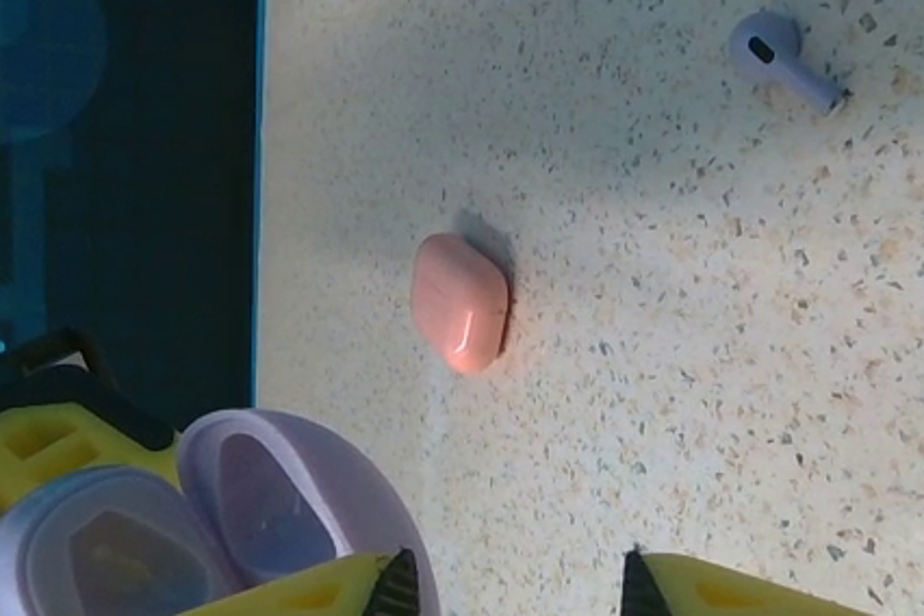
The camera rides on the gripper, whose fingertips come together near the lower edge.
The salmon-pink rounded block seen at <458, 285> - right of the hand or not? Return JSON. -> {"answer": false}
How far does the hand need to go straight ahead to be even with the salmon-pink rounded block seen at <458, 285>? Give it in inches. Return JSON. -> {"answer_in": 8.4}
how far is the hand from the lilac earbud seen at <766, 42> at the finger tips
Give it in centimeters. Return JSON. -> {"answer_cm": 13.7}
